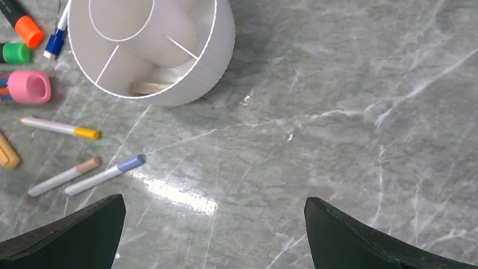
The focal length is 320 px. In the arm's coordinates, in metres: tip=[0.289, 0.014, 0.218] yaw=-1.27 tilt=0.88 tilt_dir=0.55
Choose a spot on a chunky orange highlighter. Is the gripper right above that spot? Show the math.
Chunky orange highlighter: at (10, 8)
Spot straight below the gripper: (275, 174)
Gap right in the image ~ -0.347 m
Gap up in the image ~ 0.215 m
Image right, in the arm's axes = (cos(yaw), sin(yaw)) = (cos(-1.27), sin(-1.27)) = (0.296, -0.955)
Image up, in the arm's axes = (-sin(yaw), cos(yaw)) = (0.955, 0.296)
Move = gap right * image right + gap up * image up = -0.347 * (0.296, -0.955) + 0.215 * (0.955, 0.296) = (0.103, 0.395) m
New position = tip + move = (0.289, 0.014) + (0.103, 0.395) = (0.392, 0.409) m
Length of the move = sqrt(0.103**2 + 0.395**2) = 0.408 m
Lined up (within 0.02 m)? 0.408 >= 0.02, so no
